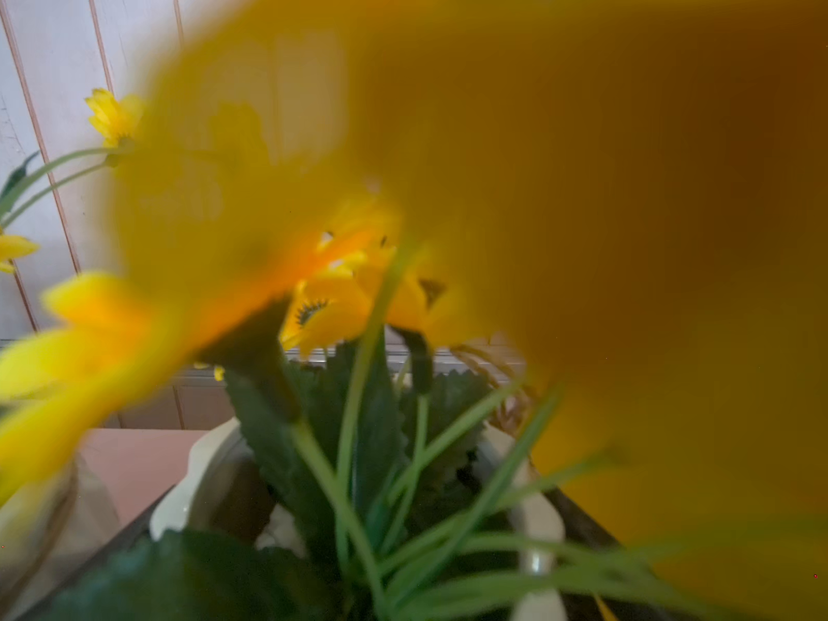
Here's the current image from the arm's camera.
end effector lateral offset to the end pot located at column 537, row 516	Right 0.037 meters.
